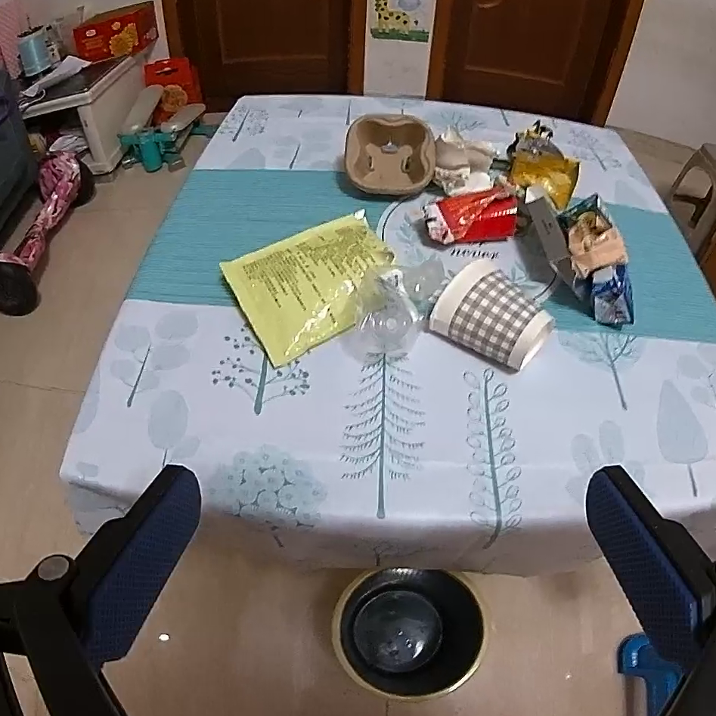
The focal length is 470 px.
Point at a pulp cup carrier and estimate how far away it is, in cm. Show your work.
Position in the image: (391, 157)
Edges: (343, 154), (437, 157)
Size in the image = √((437 - 343)² + (157 - 154)²) = 94 px
True size ≈ 10.5 cm
Distance from the camera = focal length × true size / size in the image = 470 × 10.5 / 94 = 52.5 cm
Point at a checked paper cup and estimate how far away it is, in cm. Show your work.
Position in the image: (493, 316)
Edges: (445, 286), (539, 347)
Size in the image = √((539 - 445)² + (347 - 286)²) = 112 px
True size ≈ 9.0 cm
Distance from the camera = focal length × true size / size in the image = 470 × 9.0 / 112 = 37.8 cm
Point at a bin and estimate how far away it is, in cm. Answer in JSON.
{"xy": [410, 631], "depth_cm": 77.9}
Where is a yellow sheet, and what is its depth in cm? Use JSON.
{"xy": [308, 286], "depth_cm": 40.1}
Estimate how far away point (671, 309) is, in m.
0.441
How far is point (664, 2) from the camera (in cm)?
140.6
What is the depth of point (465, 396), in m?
0.367
